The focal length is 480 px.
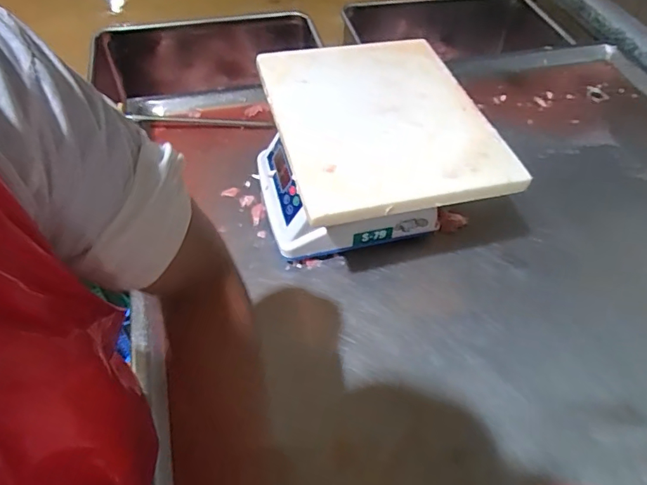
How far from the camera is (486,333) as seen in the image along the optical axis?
691 millimetres

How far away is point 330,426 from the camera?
0.60m

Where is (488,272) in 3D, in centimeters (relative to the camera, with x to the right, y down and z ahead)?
(25.9, 4.7, 76.0)

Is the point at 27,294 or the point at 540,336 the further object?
the point at 540,336

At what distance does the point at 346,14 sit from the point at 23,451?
5.198ft

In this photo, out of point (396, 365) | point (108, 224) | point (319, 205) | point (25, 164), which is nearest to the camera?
point (25, 164)

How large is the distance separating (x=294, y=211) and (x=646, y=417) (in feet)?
1.79

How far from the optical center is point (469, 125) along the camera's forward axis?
70.0 centimetres

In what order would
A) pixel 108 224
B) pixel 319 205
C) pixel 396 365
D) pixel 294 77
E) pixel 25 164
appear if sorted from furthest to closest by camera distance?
pixel 294 77, pixel 396 365, pixel 319 205, pixel 108 224, pixel 25 164

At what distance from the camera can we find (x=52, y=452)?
0.27m

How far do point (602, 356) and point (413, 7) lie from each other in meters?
1.42

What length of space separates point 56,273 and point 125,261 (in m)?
0.07

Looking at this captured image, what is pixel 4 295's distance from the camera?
22.1 cm

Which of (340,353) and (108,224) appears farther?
(340,353)

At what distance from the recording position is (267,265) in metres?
0.76

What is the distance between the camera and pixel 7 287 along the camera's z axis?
22.0 cm

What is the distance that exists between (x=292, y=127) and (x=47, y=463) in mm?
525

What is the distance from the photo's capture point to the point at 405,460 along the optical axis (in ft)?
1.91

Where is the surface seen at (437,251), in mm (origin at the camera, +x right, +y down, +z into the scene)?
(188, 15, 798)

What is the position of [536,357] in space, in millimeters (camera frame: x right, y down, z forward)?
(296, 159, 669)

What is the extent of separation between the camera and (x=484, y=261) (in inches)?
30.40

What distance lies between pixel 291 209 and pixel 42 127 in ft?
1.65

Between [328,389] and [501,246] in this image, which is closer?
[328,389]
